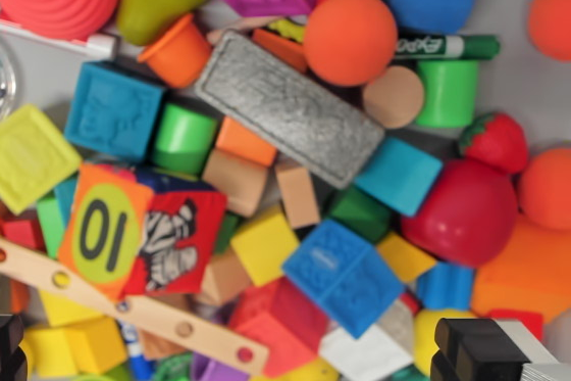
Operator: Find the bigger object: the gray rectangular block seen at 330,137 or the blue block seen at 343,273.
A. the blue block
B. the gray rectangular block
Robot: B
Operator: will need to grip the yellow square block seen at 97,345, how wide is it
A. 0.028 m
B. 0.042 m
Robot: B
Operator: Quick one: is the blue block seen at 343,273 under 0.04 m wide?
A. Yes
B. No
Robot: B
